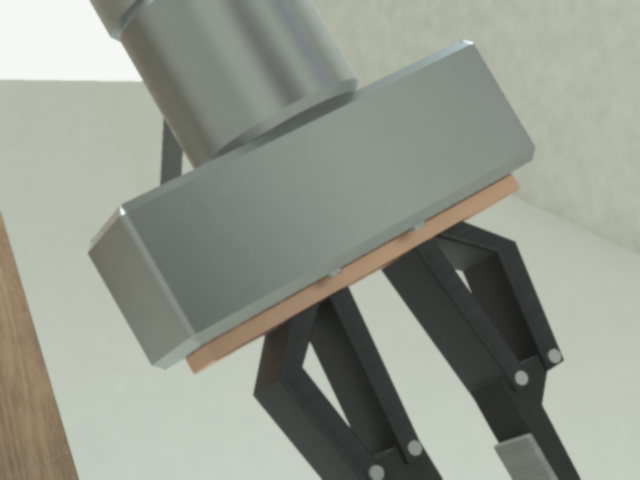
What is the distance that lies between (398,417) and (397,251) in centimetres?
5.4

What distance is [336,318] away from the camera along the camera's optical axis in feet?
1.394

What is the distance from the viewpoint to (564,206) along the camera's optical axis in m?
4.579

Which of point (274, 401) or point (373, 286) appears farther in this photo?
point (373, 286)

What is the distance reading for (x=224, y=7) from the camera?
42.2cm

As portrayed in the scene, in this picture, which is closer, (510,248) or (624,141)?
(510,248)

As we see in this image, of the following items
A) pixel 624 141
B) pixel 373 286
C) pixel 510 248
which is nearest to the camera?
pixel 510 248

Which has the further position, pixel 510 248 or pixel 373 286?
pixel 373 286

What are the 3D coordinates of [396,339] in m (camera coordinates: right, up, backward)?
(0.192, -0.250, -3.535)

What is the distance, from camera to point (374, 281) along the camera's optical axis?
3907 millimetres

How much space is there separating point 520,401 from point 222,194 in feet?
0.380

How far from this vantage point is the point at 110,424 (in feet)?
9.751

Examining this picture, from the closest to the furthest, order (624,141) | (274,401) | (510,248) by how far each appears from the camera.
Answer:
(274,401), (510,248), (624,141)

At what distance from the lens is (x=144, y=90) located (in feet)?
18.836

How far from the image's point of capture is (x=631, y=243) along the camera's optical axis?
433.9 centimetres

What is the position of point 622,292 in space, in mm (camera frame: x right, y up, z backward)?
(860, -149, -3996)

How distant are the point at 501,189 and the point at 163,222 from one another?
0.122m

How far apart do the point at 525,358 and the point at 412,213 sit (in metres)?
0.064

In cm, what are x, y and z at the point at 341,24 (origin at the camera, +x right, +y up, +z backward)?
(8.5, 85.4, -556.6)

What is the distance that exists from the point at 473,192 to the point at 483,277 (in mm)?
31

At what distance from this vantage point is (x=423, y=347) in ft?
11.490

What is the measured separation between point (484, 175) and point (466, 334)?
0.051 metres

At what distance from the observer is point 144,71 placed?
0.439 m
